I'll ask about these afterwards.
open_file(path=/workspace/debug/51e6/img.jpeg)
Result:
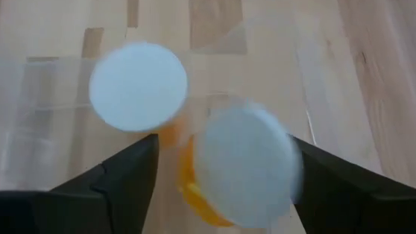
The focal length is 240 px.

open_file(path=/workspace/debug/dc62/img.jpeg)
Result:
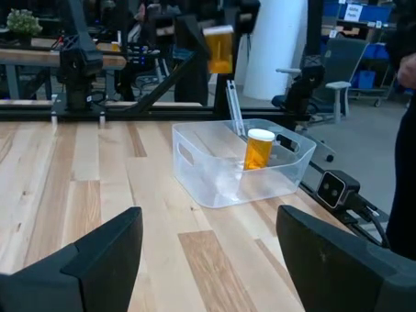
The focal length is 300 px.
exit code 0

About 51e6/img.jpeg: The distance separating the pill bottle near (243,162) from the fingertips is 20 millimetres.
